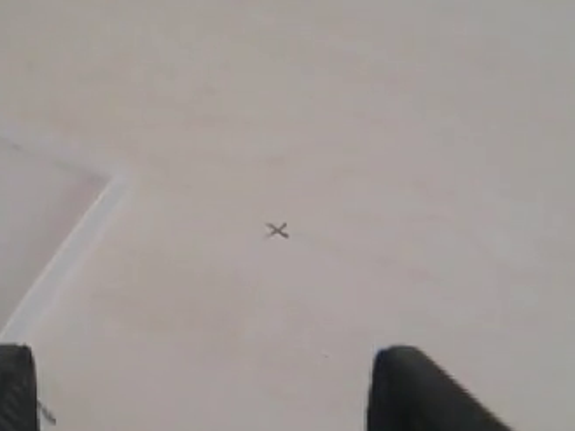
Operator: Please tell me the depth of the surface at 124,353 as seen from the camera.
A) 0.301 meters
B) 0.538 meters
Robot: A
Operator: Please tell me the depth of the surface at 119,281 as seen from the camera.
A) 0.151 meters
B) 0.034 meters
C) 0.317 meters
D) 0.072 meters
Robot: C
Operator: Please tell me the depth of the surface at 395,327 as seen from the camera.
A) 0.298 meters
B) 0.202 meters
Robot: A
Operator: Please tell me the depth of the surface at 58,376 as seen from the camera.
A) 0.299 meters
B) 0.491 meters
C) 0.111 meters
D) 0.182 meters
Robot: A
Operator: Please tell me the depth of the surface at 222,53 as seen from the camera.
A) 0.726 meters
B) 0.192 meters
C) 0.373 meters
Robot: C
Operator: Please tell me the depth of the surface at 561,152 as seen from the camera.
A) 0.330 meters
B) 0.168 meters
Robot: A
